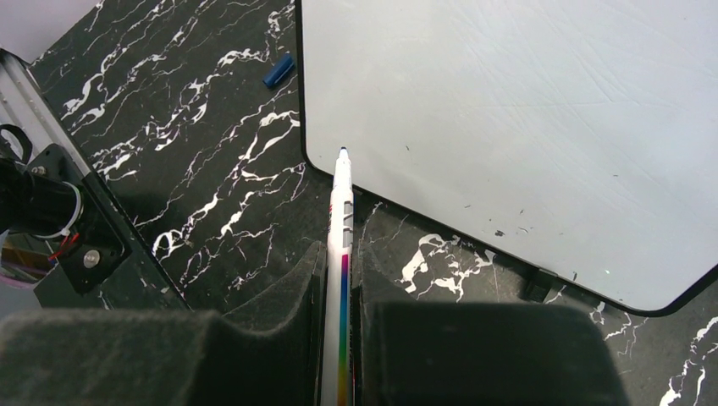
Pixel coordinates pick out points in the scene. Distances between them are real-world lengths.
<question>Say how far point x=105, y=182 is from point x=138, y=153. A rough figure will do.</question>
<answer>about 0.05 metres</answer>
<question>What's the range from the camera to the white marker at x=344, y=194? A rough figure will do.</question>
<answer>about 0.16 metres</answer>
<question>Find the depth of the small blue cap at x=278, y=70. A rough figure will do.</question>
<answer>about 0.40 metres</answer>
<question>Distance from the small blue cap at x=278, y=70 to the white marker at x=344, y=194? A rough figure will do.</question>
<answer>about 0.29 metres</answer>
